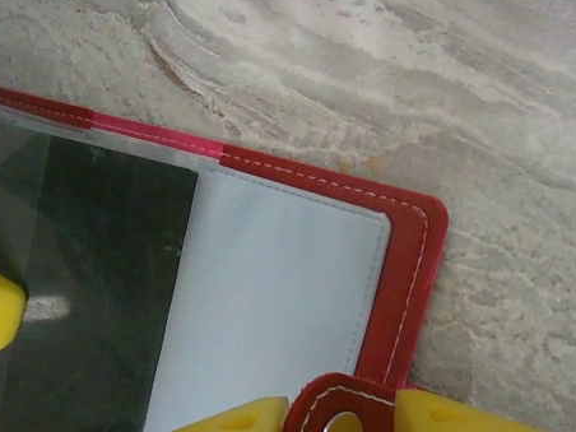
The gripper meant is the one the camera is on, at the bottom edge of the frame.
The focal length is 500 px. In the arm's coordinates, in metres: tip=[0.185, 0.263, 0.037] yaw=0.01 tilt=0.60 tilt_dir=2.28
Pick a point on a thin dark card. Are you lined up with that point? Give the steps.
Thin dark card: pixel (82, 222)
Going straight down, the gripper lands at: (342, 417)
Gap right in the picture ≈ -0.067 m
Gap up in the picture ≈ 0.038 m
Picture right, in the arm's axes = (cos(yaw), sin(yaw)) = (cos(0.01), sin(0.01)) = (1.000, 0.010)
Picture up, in the arm's axes = (-sin(yaw), cos(yaw)) = (-0.010, 1.000)
Move = gap right * picture right + gap up * picture up = -0.067 * (1.000, 0.010) + 0.038 * (-0.010, 1.000) = (-0.067, 0.037) m
New position = tip + move = (0.185, 0.263) + (-0.067, 0.037) = (0.118, 0.300) m
Distance to move = sqrt((-0.067)^2 + 0.037^2) = 0.077 m
Lined up (within 0.02 m)? 0.077 >= 0.02, so no
